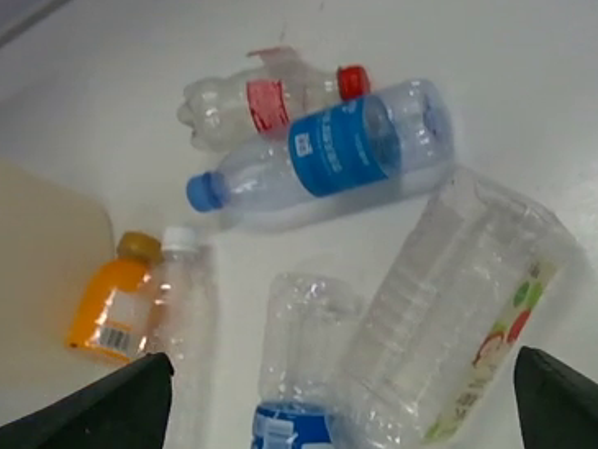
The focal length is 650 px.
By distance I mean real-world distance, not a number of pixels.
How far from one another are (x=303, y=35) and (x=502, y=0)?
0.587ft

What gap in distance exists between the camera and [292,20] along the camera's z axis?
0.605m

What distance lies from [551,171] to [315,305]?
207 millimetres

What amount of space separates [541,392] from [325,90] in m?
0.431

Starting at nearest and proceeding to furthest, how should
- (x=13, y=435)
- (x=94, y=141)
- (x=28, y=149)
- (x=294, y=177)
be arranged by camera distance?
1. (x=13, y=435)
2. (x=294, y=177)
3. (x=94, y=141)
4. (x=28, y=149)

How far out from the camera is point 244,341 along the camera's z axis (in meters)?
0.548

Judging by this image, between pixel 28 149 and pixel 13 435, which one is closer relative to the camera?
pixel 13 435

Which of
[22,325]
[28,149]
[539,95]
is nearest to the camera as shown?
[539,95]

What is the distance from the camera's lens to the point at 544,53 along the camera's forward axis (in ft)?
1.526

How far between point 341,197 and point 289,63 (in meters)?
0.116

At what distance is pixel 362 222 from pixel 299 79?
0.406 ft

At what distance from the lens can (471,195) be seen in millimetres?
405

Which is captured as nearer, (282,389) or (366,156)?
(366,156)

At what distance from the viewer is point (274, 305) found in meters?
0.539

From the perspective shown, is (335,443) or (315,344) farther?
(315,344)

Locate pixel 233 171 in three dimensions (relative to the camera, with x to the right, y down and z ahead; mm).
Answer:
(-52, -42, 538)

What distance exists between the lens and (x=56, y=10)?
81.4cm

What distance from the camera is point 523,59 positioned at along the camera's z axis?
18.60 inches

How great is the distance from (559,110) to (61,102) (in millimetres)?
548

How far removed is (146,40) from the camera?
70.9 cm

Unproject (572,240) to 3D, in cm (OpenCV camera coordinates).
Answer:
(18.4, 1.0, 42.0)

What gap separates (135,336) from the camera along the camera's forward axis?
562 mm

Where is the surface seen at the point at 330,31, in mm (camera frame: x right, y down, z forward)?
(28, -166, 578)
